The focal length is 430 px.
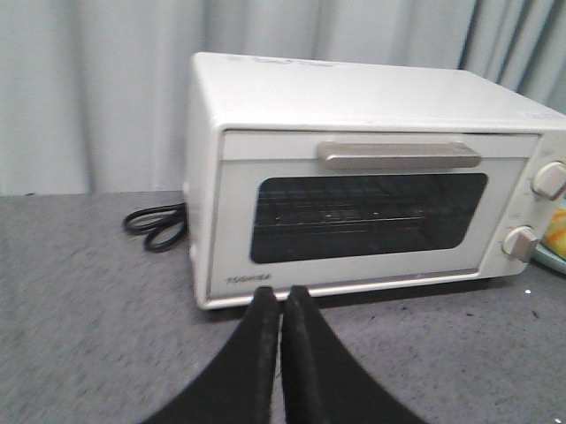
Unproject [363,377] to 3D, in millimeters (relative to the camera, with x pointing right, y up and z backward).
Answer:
(13, -30, -73)

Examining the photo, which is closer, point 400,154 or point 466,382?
point 400,154

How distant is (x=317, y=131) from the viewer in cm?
32.9

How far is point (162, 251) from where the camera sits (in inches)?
19.02

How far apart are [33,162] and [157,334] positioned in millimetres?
289

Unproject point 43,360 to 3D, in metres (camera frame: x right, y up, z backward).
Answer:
(-0.190, -0.132, -0.349)

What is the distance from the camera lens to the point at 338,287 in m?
0.409

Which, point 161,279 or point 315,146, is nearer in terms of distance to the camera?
point 315,146

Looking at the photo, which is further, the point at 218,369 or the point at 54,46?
the point at 54,46

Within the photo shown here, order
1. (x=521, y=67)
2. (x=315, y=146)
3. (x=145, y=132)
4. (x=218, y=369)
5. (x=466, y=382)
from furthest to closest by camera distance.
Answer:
(x=521, y=67) → (x=145, y=132) → (x=466, y=382) → (x=315, y=146) → (x=218, y=369)

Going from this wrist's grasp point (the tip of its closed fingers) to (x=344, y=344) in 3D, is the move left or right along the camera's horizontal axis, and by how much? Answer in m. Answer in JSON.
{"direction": "right", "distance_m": 0.056}

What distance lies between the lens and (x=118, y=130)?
21.29 inches

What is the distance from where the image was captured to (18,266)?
1.425 feet

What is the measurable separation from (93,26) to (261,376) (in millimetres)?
517

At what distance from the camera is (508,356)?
41.9 centimetres

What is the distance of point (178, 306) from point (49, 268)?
0.456 ft

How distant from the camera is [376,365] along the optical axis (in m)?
0.387

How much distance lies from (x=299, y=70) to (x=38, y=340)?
1.130 feet

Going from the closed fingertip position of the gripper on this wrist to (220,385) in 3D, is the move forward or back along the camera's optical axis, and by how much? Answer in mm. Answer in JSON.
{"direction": "back", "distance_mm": 47}

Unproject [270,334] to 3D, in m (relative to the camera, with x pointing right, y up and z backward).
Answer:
(-0.003, -0.028, -0.086)

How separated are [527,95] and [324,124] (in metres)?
0.562

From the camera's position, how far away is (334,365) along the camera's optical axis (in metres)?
0.076

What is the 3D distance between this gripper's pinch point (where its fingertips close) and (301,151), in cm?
22.5

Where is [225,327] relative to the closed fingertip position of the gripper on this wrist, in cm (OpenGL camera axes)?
(-5.3, -8.9, -28.5)

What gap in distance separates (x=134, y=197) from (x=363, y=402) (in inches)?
21.55

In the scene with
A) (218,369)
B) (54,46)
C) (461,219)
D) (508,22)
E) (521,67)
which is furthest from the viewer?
(521,67)

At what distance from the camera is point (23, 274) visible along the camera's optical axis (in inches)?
16.82
